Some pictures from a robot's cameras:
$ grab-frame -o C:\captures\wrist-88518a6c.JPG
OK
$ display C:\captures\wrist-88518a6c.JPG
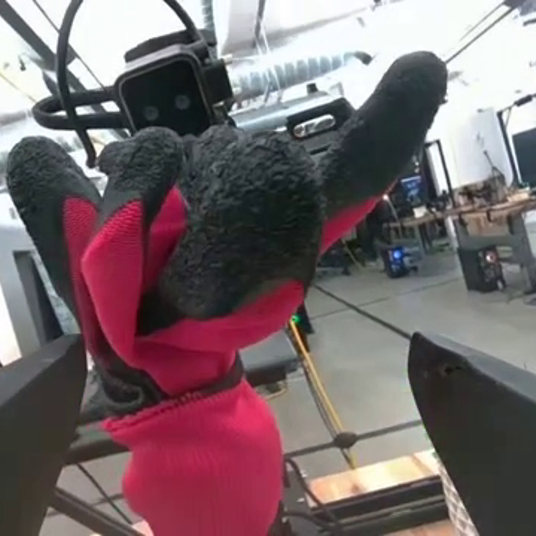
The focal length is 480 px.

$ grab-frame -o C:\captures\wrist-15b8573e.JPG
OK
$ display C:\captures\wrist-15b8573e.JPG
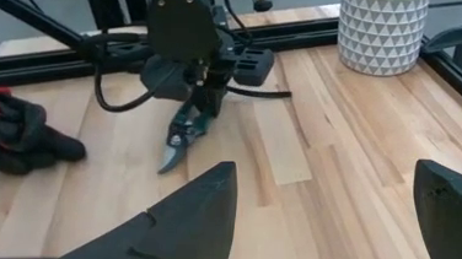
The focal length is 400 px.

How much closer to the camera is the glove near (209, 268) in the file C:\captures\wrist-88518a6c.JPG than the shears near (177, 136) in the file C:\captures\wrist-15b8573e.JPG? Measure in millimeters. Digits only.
374
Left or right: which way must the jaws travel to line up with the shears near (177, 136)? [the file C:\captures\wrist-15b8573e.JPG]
left
